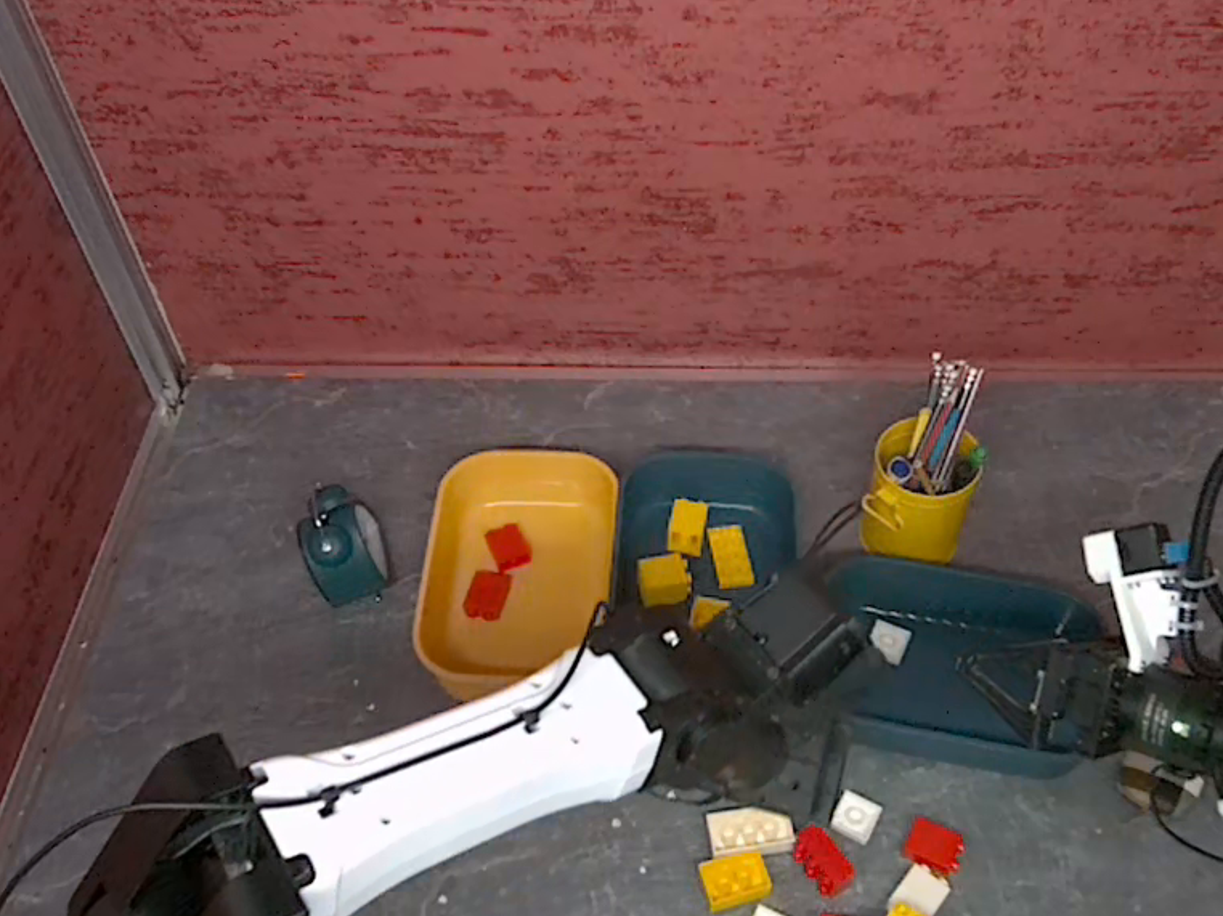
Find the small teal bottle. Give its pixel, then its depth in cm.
(345, 539), 100.6 cm
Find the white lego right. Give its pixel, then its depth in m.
(922, 887), 0.883 m
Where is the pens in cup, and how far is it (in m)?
(955, 389), 1.010 m
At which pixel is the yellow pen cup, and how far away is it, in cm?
(917, 507), 101.9 cm
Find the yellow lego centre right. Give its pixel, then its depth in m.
(739, 879), 0.889 m
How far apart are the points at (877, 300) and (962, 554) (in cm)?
28.4
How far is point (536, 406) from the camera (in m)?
1.23
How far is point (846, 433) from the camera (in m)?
1.21
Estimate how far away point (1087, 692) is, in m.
0.71
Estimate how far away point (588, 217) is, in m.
1.12
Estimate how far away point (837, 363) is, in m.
1.28
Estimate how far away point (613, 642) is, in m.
0.58
